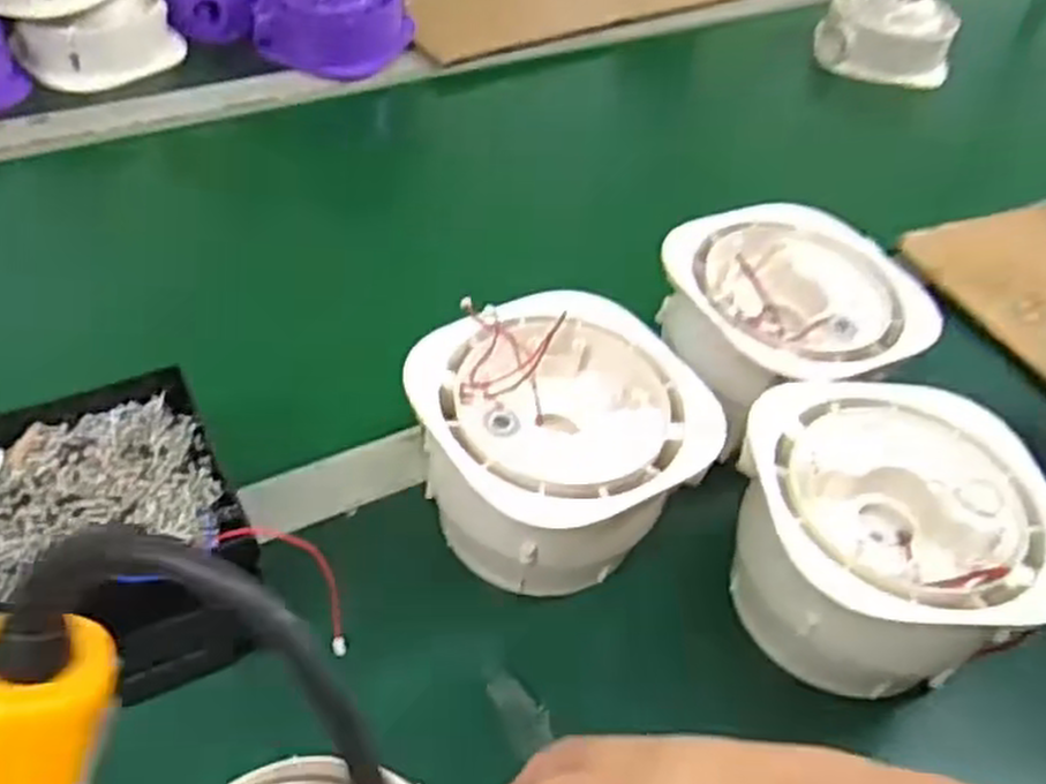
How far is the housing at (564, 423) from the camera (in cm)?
47.9
